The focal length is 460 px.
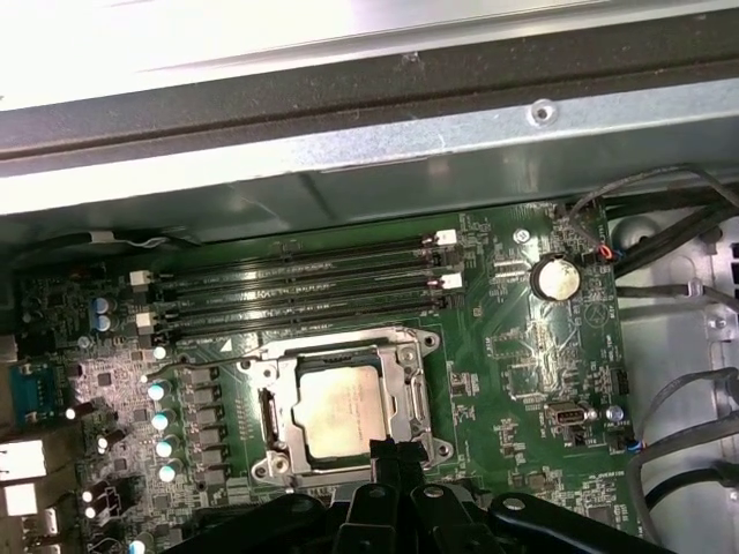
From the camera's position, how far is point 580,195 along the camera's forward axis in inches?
8.98

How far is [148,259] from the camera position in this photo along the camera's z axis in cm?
23.2

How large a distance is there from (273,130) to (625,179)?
16.8cm

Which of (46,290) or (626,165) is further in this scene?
(46,290)

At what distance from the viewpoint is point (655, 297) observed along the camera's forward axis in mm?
243

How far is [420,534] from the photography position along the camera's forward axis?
4.00 inches

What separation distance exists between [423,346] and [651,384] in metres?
0.127

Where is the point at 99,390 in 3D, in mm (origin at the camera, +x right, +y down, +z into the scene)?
(-140, 56, 235)

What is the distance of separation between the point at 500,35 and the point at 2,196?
95 millimetres

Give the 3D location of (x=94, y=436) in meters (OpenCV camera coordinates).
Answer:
(-0.143, 0.080, 0.235)

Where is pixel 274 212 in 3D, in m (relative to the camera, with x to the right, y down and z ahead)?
(-0.040, -0.029, 0.190)

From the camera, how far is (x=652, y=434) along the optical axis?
0.243m

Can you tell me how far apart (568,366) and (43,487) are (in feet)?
0.854

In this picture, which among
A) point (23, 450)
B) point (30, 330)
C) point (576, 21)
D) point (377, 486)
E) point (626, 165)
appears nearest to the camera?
point (576, 21)

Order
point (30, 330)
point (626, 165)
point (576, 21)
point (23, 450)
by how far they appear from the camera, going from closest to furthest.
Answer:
1. point (576, 21)
2. point (626, 165)
3. point (23, 450)
4. point (30, 330)

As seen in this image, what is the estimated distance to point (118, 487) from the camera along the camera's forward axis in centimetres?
23.1

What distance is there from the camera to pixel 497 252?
0.754 feet

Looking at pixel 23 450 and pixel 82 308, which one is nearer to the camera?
pixel 23 450

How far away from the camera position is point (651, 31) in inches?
3.13

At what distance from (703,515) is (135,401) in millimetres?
306

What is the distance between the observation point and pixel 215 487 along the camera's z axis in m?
0.234

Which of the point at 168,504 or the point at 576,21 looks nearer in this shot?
the point at 576,21
